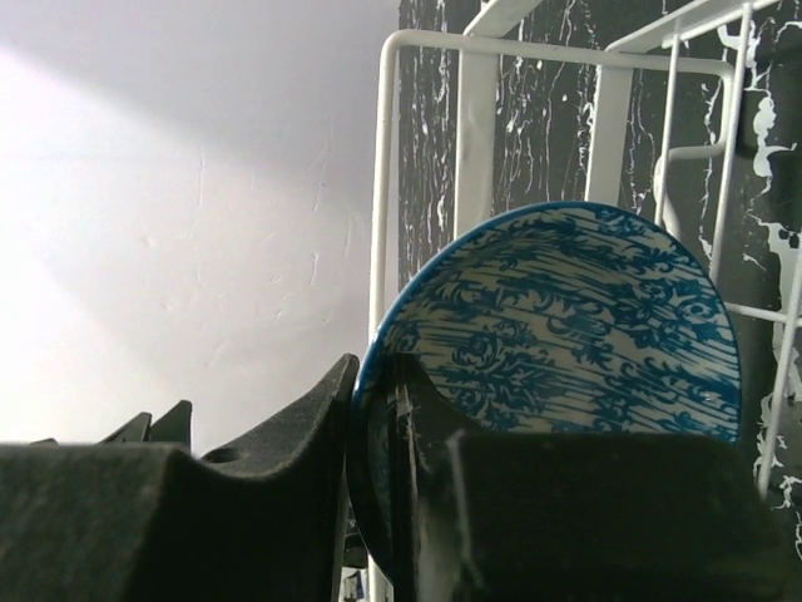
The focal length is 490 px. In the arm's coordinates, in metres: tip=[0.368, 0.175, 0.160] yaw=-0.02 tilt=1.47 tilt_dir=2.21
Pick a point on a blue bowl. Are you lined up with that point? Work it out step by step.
Blue bowl: at (567, 319)
Going straight down, the gripper lands at: (646, 356)
Offset right in the image ≈ -0.006 m
Offset up in the image ≈ 0.013 m
Image right, in the arm's axes = (cos(yaw), sin(yaw)) = (cos(-0.02), sin(-0.02)) = (1.000, -0.020)
Image up, in the arm's axes = (-sin(yaw), cos(yaw)) = (0.020, 1.000)
Move = offset right · image right + offset up · image up = -0.006 · (1.000, -0.020) + 0.013 · (0.020, 1.000) = (-0.006, 0.013) m
New position = tip + move = (0.368, 0.175) + (-0.006, 0.013) = (0.362, 0.188) m
Length of the move = √((-0.006)² + 0.013²) = 0.014 m
Lined up (within 0.02 m)? 0.014 < 0.02, so yes
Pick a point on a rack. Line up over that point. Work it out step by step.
Rack: at (480, 44)
Going straight down, the gripper lands at: (646, 356)
Offset right in the image ≈ -0.008 m
Offset up in the image ≈ 0.106 m
Image right, in the arm's axes = (cos(yaw), sin(yaw)) = (cos(-0.02), sin(-0.02)) = (1.000, -0.020)
Image up, in the arm's axes = (-sin(yaw), cos(yaw)) = (0.020, 1.000)
Move = offset right · image right + offset up · image up = -0.008 · (1.000, -0.020) + 0.106 · (0.020, 1.000) = (-0.006, 0.106) m
New position = tip + move = (0.368, 0.175) + (-0.006, 0.106) = (0.362, 0.281) m
Length of the move = √((-0.006)² + 0.106²) = 0.106 m
Lined up already (within 0.02 m)? 0.106 ≥ 0.02, so no
